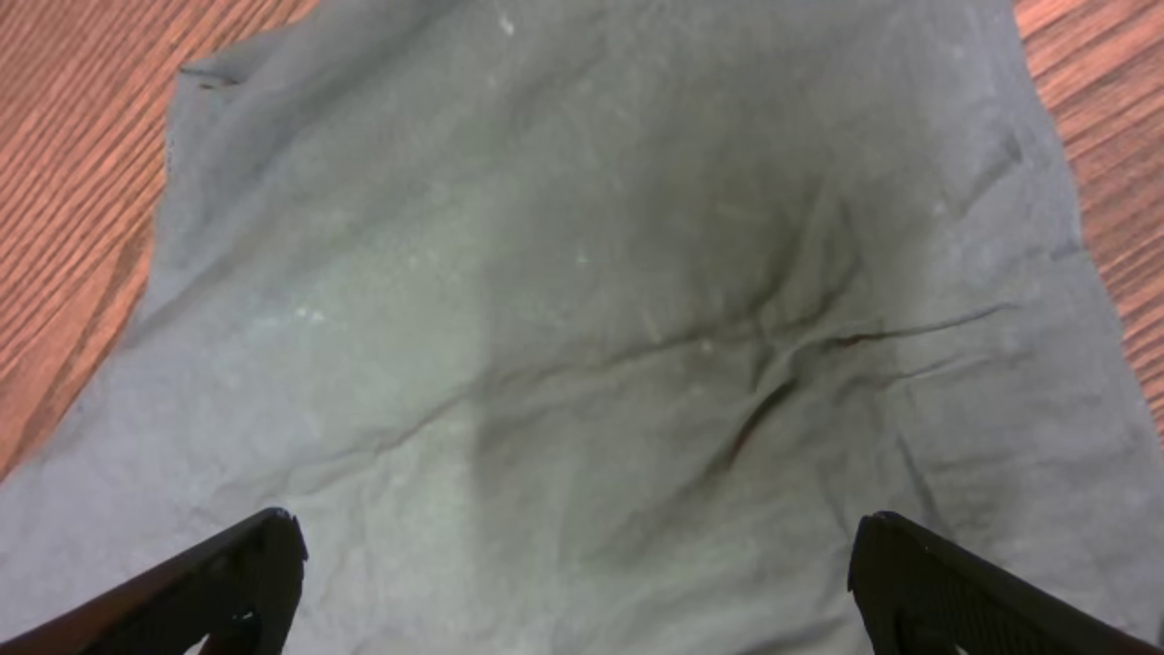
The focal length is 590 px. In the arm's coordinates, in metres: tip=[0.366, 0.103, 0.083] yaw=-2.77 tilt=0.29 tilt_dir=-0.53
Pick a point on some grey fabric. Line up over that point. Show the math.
Grey fabric: pixel (624, 299)
Where the gripper would land: (631, 378)
Offset right in the picture ≈ -0.002 m
Offset up in the picture ≈ 0.024 m
Picture right, in the arm's axes = (cos(yaw), sin(yaw)) = (cos(-2.77), sin(-2.77)) = (-0.932, -0.363)
Picture up, in the arm's axes = (-sin(yaw), cos(yaw)) = (0.363, -0.932)
Move = offset right · picture right + offset up · picture up = -0.002 · (-0.932, -0.363) + 0.024 · (0.363, -0.932) = (0.011, -0.022) m
Target = tip + move = (0.366, 0.103) + (0.011, -0.022) = (0.377, 0.081) m
Length of the move = √(0.011² + (-0.022)²) = 0.025 m
Lined up to begin with (within 0.02 m)? 0.025 ≥ 0.02, so no
